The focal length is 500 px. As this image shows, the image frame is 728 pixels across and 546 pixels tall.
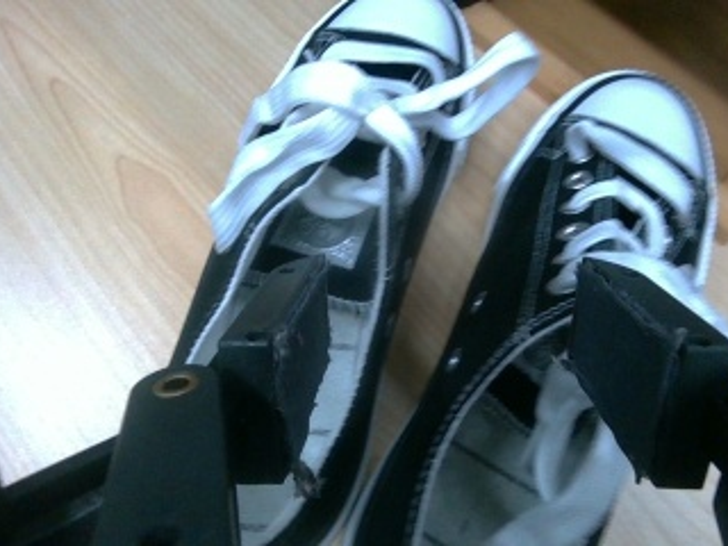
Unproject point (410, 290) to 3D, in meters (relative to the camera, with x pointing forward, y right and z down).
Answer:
(0.212, 0.020, 0.007)

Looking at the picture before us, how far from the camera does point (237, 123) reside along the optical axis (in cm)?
24.4

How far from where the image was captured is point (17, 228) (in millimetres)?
218

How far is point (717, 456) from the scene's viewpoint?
65 mm

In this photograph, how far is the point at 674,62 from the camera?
0.878ft

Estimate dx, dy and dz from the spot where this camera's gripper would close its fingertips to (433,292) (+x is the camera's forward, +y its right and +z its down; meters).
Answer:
(0.100, 0.013, 0.002)

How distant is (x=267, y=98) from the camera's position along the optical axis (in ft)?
0.558

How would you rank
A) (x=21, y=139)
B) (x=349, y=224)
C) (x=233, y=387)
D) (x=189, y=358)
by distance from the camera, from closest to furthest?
(x=233, y=387) → (x=189, y=358) → (x=349, y=224) → (x=21, y=139)

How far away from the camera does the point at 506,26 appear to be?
271 millimetres

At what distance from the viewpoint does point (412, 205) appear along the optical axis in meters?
0.165

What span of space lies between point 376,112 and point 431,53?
0.072 meters

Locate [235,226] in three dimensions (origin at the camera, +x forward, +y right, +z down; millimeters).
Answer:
(148, -37, -14)

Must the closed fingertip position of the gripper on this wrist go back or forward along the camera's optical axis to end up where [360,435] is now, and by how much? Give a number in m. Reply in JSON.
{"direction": "forward", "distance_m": 0.032}

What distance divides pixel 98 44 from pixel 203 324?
7.79 inches

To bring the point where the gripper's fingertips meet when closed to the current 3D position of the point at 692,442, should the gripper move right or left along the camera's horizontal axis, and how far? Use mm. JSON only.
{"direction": "right", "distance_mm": 30}

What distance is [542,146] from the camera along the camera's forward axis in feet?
0.618

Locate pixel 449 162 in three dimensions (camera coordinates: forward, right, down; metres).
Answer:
(0.200, 0.035, -0.045)

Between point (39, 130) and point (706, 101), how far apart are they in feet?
1.112

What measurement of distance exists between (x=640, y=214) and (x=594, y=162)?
0.084ft

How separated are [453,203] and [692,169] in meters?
0.098

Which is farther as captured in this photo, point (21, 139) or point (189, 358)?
point (21, 139)

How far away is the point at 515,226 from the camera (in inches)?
6.80

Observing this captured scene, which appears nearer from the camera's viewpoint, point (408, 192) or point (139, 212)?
point (408, 192)

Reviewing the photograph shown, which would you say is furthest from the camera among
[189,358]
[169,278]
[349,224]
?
[169,278]

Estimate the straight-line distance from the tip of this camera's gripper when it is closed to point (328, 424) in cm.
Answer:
4.7

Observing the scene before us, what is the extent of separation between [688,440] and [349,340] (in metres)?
0.107

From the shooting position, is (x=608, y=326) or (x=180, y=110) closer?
(x=608, y=326)
